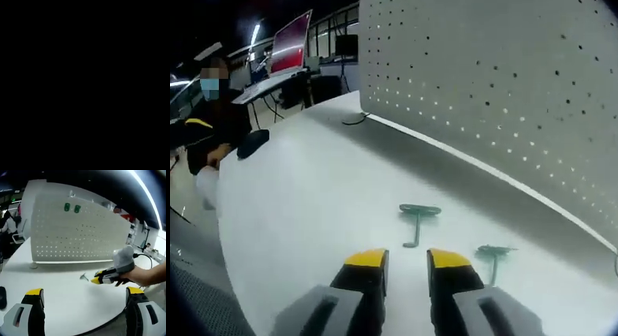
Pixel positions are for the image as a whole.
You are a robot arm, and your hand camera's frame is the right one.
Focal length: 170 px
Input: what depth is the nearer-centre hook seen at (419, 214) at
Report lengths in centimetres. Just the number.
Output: 17.4
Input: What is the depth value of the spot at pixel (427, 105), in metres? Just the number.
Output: 0.253
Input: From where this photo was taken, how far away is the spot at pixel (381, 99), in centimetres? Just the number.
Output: 31.4
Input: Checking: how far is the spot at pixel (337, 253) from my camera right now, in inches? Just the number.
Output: 5.7
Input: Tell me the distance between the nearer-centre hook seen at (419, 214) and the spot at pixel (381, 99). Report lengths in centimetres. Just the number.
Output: 23.9
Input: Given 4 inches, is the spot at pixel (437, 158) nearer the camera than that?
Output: no
